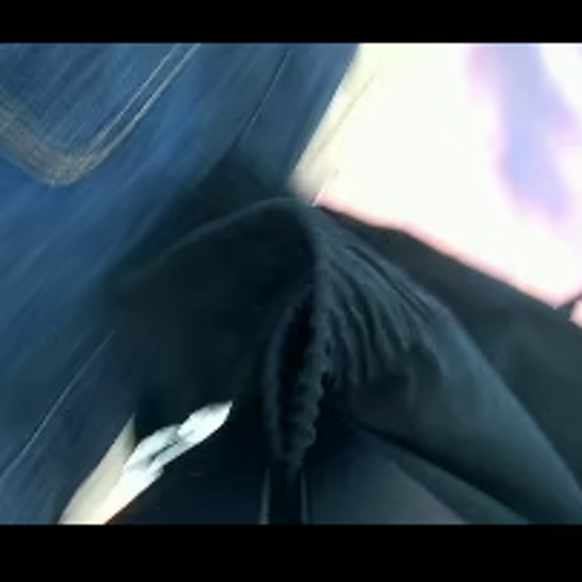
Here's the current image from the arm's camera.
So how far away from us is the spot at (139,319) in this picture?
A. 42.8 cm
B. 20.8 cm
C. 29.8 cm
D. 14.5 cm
C
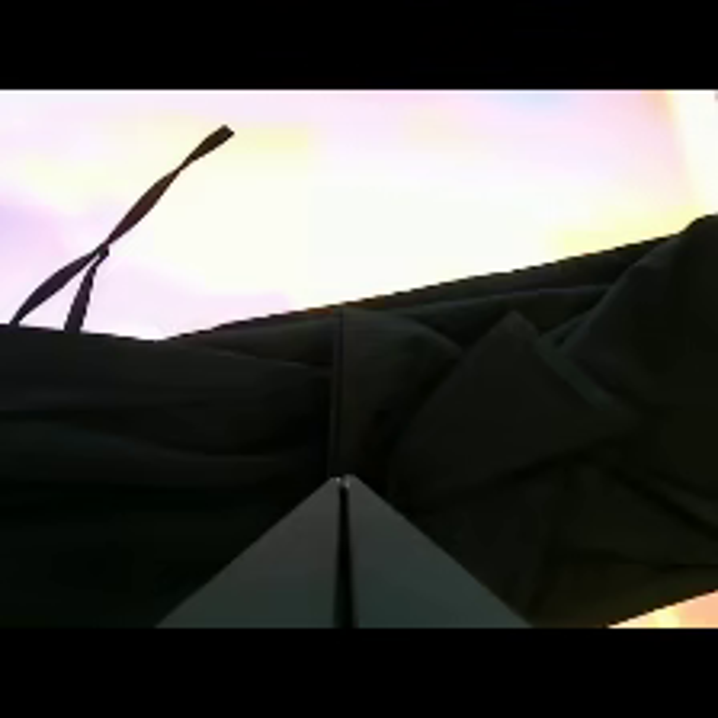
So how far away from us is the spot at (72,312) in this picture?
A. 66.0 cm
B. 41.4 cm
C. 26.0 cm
B
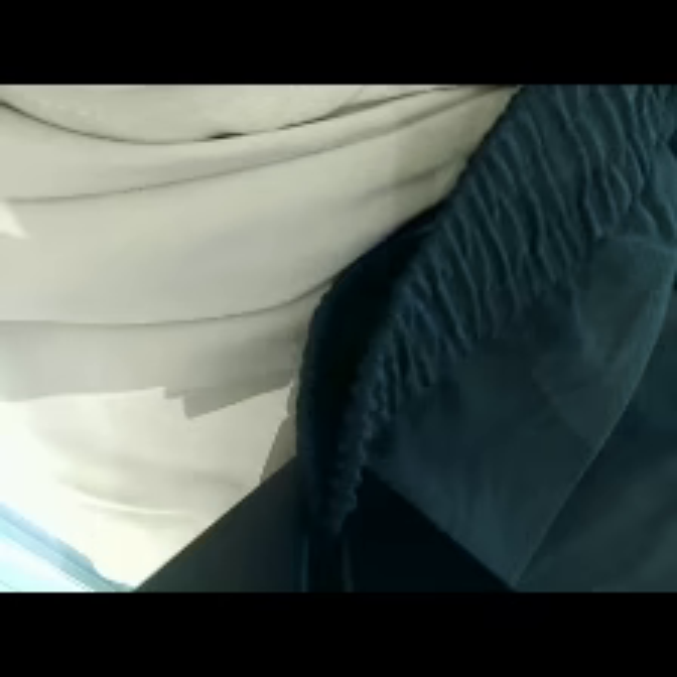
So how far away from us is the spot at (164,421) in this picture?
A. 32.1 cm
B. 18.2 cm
B
